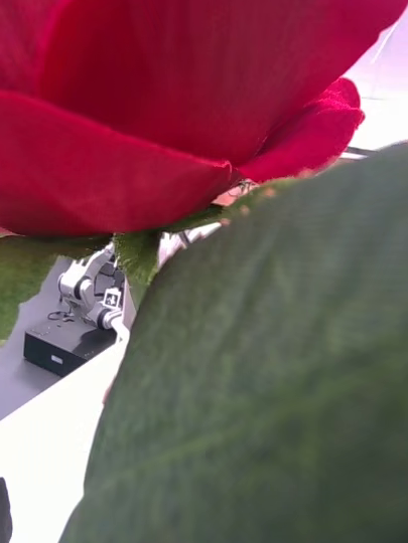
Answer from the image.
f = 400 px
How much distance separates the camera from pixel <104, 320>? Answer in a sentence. I'd estimate 2.45 metres.
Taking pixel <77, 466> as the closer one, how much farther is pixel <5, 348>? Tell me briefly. 1.85 metres.
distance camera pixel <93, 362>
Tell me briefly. Estimated at 0.97 metres.
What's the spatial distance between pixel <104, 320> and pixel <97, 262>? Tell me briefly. 0.39 metres or so.
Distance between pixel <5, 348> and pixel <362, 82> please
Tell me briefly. Best guess: 4.59 metres.
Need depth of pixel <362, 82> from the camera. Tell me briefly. Approximately 4.63 metres.
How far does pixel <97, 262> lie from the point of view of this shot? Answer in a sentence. Its depth is about 2.28 metres.
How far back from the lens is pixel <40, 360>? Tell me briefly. 2.31 metres or so.
